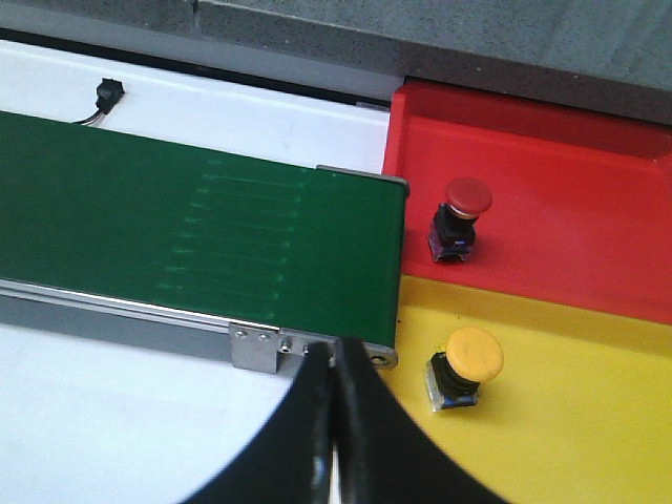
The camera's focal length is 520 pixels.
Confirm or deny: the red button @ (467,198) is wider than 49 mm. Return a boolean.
false
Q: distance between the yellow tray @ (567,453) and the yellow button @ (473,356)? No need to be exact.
approximately 119 mm
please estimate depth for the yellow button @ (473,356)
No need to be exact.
approximately 335 mm
